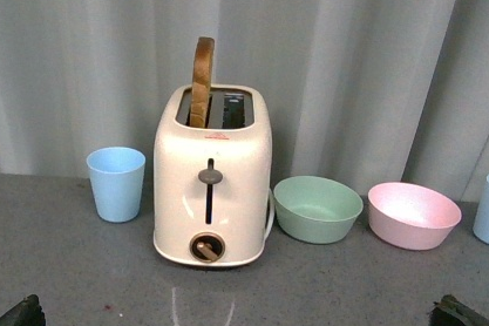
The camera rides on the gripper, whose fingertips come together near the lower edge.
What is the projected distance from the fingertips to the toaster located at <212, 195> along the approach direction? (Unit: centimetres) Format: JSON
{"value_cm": 35.7}
